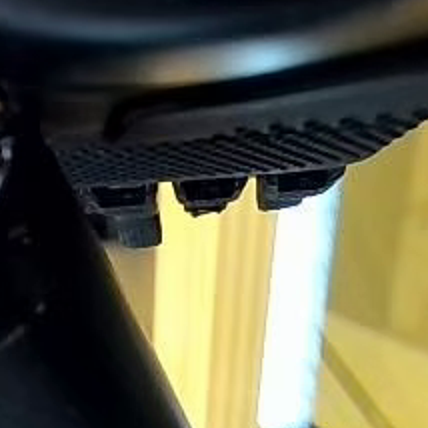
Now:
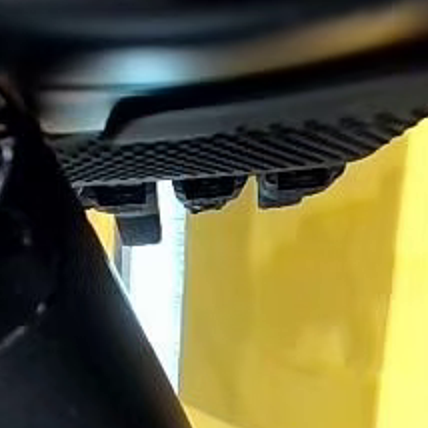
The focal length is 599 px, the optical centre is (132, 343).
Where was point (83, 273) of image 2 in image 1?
on the gripper
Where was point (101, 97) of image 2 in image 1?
on the gripper
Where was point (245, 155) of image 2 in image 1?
on the gripper
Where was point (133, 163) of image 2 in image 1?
on the gripper
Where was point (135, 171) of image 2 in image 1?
on the gripper
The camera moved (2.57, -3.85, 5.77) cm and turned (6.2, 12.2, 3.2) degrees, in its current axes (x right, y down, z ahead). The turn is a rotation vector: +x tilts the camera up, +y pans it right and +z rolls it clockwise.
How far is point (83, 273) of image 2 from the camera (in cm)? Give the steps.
Match in image 1: it moves with the camera, so can't triangulate
Depth ≈ 6.5 cm
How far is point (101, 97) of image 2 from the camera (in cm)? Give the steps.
Match in image 1: it moves with the camera, so can't triangulate
Depth ≈ 6.0 cm
